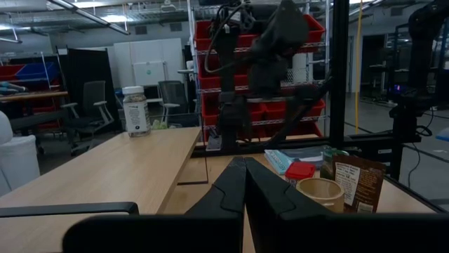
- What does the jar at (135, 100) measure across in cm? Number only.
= 4.7
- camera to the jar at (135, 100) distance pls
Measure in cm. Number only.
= 47.5
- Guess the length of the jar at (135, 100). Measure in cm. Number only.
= 10.4
